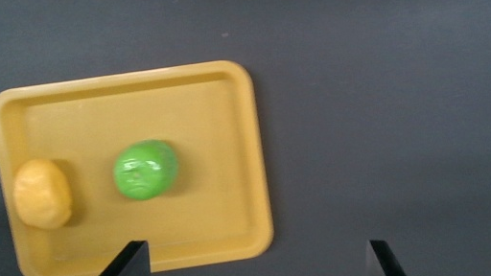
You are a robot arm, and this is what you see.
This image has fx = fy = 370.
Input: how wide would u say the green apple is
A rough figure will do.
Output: 80 mm
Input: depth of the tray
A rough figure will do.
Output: 517 mm
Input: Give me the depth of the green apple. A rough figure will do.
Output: 448 mm
